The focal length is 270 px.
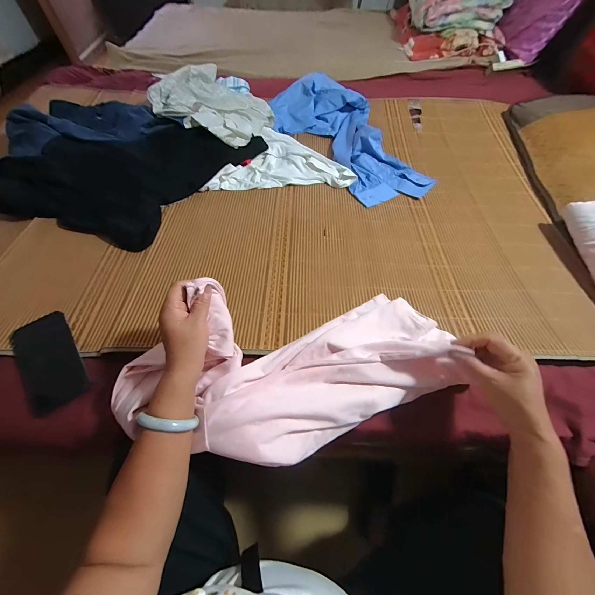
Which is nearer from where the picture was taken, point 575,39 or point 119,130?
point 119,130

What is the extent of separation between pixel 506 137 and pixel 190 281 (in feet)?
3.526

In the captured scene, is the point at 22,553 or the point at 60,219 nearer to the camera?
the point at 60,219

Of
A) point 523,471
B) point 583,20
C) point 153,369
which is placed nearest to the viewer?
point 523,471

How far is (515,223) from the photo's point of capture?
68.7 cm

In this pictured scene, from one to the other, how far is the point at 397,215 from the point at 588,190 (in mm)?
466

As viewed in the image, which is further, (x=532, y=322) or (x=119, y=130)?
(x=119, y=130)

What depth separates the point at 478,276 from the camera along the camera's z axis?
58.0cm

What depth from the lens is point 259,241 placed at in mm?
616

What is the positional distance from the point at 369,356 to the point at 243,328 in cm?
22.5

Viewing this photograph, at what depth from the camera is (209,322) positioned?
0.387m

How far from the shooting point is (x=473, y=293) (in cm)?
55.6

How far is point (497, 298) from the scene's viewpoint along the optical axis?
54.2 centimetres

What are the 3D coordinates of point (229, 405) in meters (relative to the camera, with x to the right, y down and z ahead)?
(-0.096, 0.152, 0.375)

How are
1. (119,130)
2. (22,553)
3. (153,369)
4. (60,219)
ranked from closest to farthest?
(153,369), (60,219), (119,130), (22,553)

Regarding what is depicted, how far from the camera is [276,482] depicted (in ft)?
2.569

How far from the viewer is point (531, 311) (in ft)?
1.684

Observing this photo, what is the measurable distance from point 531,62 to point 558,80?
154mm

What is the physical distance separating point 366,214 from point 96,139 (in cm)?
73.8

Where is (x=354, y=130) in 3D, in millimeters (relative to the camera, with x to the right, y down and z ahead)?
(180, -528, 846)

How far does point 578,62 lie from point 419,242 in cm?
112.3

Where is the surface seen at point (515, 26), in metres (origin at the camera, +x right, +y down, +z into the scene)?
(0.923, -1.149, 1.135)

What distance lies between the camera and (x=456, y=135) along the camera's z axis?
2.905ft
